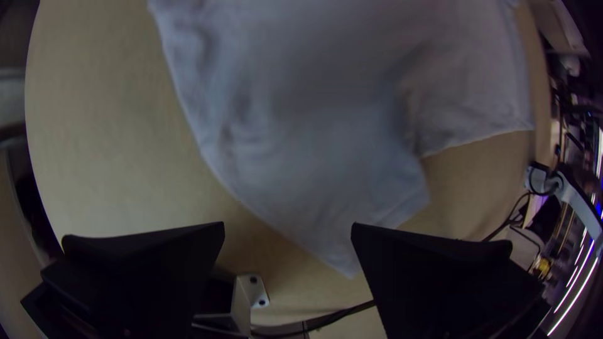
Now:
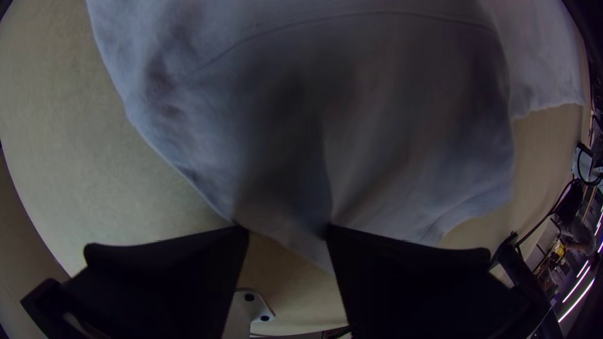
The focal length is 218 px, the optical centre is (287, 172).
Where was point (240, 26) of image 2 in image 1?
[269, 113]
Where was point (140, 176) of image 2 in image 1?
[195, 187]
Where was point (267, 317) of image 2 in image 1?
[264, 302]
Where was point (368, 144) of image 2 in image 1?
[328, 174]
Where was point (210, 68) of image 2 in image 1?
[252, 132]
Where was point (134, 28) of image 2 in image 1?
[207, 99]
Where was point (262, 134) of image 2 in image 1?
[275, 167]
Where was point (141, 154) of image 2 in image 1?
[200, 174]
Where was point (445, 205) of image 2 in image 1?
[382, 212]
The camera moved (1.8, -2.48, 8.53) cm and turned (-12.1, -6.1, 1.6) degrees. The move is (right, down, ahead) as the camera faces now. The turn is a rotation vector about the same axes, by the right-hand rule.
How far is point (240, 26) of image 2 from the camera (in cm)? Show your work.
Same point in image 1: (269, 113)
Lens distortion: too large to triangulate
Depth by eye ≈ 6.5 cm
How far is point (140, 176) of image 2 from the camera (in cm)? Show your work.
Same point in image 1: (195, 187)
Lens distortion: too large to triangulate
Depth by eye ≈ 9.6 cm
